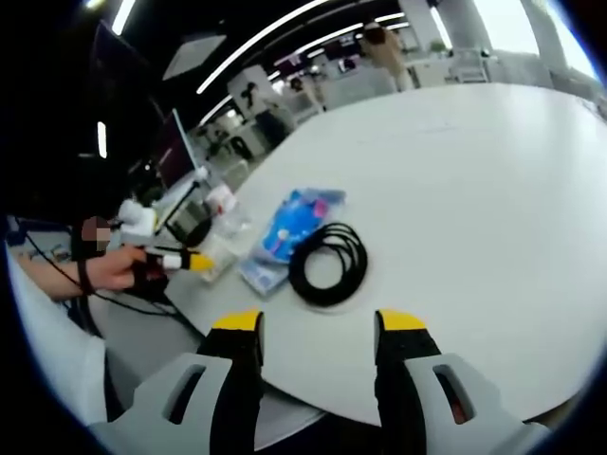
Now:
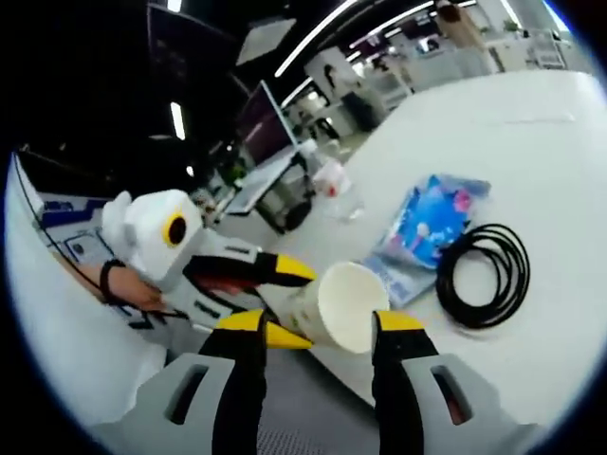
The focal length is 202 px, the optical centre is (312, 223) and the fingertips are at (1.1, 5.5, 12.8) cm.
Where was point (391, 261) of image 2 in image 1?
[261, 261]
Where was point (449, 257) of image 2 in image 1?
[299, 253]
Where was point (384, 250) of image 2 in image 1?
[254, 253]
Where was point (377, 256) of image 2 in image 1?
[251, 258]
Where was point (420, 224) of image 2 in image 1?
[280, 230]
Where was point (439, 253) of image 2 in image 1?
[293, 251]
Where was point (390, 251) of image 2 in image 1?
[257, 253]
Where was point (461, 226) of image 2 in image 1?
[313, 228]
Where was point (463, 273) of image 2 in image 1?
[314, 264]
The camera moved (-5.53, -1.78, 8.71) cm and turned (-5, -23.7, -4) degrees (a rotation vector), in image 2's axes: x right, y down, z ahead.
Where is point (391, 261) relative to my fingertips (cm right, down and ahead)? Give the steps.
In image 1: (261, 261)
Lens distortion: too large to triangulate
Depth ≈ 25.3 cm
Right of the camera ≈ 10.6 cm
Down from the camera ≈ 5.1 cm
From the fingertips = (right, down, depth) - fingertips = (10.6, 5.1, 25.3) - (1.1, 5.5, 12.8) = (9.5, -0.4, 12.5) cm
Between the fingers? no
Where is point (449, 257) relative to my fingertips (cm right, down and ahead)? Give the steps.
In image 1: (299, 253)
Lens distortion: too large to triangulate
Depth ≈ 18.2 cm
Right of the camera ≈ 15.0 cm
Down from the camera ≈ 3.8 cm
From the fingertips = (right, down, depth) - fingertips = (15.0, 3.8, 18.2) - (1.1, 5.5, 12.8) = (13.9, -1.7, 5.4) cm
Between the fingers? no
